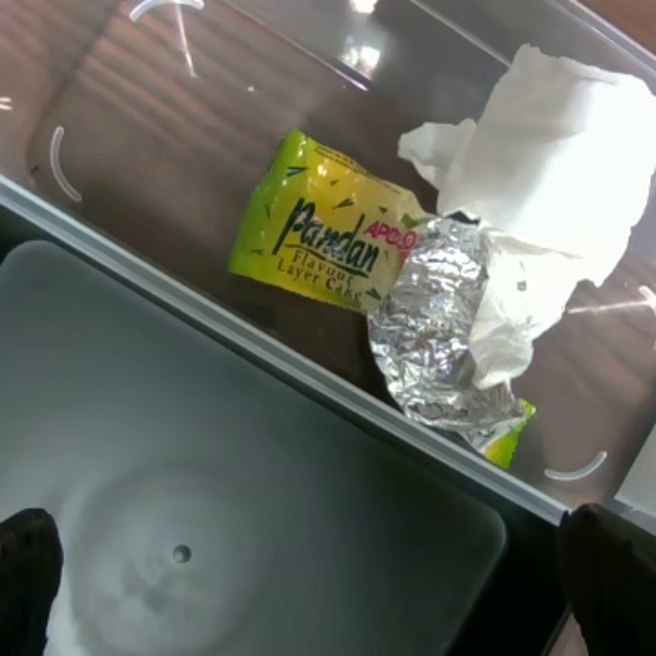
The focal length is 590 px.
Could you work out how far sideways the hand needs to shift to line up with the white napkin at pixel (545, 174) (inches)? Tell me briefly. Answer: From here, 3.2 inches to the right.
Depth reading at the white napkin at pixel (545, 174) (inches)? Tell me briefly. Answer: Maybe 7.9 inches.
Looking at the wrist feed, should the fingers be moved up or down to point at the white napkin at pixel (545, 174)? Tell me briefly. Answer: Up, in its own frame.
